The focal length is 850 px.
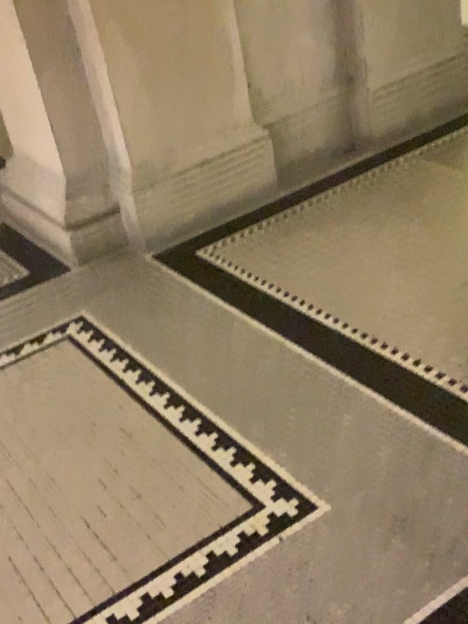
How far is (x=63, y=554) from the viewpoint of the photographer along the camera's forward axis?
184 cm

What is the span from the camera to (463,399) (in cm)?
206

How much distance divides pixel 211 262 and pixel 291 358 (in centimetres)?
72

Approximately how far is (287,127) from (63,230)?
3.20 ft

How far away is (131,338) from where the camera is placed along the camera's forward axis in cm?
260

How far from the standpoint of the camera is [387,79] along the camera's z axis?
3490 millimetres

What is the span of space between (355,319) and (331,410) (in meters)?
0.44

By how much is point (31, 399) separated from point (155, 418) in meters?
0.42

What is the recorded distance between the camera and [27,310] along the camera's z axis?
290 cm

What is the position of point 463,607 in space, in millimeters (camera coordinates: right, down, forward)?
(414, 533, 1551)

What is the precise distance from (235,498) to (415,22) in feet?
7.70

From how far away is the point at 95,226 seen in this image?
313 cm

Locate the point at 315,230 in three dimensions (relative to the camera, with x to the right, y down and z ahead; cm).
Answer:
(29, -29, 304)

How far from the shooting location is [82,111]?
295 centimetres

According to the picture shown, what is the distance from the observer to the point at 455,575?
63.6 inches

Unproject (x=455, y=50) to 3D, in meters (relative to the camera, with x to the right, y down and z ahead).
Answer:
(0.93, -1.10, 3.64)

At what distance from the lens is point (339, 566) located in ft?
5.53

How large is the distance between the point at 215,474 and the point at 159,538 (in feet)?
0.73
